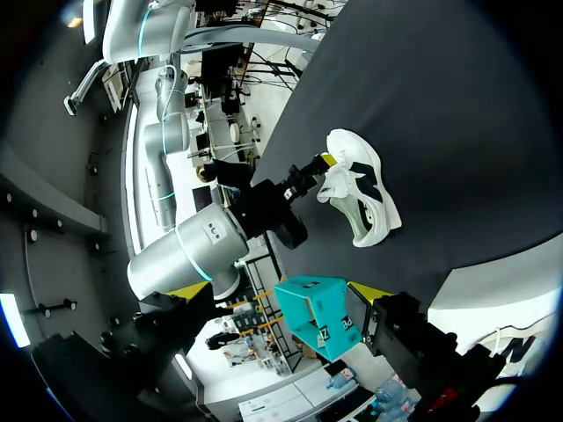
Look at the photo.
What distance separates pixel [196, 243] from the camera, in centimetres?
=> About 22.2 cm
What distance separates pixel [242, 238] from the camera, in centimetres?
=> About 24.7 cm
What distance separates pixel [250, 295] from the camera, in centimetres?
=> About 276.7 cm
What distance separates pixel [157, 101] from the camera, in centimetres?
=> About 341.6 cm
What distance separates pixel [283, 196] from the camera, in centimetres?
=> About 27.8 cm
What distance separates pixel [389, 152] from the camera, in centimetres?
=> About 33.8 cm
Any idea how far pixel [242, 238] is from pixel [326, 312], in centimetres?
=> About 46.1 cm
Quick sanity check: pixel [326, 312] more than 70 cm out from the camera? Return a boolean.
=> False
